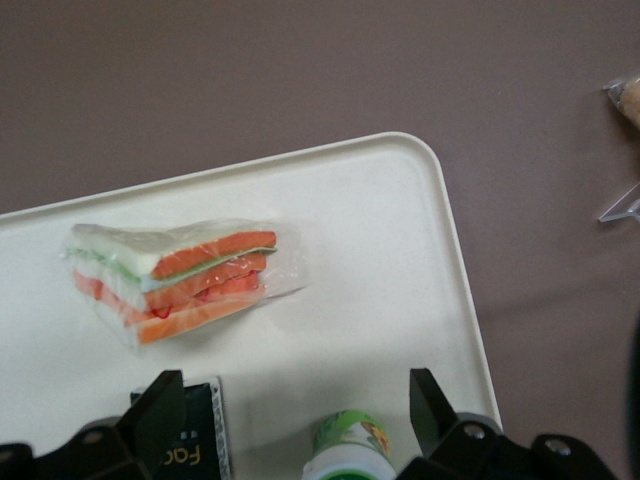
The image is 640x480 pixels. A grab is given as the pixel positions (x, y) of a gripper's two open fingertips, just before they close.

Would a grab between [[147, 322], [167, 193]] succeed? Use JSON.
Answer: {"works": false, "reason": "finger_hits_object"}

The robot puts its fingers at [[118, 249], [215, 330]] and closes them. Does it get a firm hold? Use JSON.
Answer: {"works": false, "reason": "slips"}

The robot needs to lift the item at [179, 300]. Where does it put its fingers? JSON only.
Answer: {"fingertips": [[116, 361], [130, 205]]}

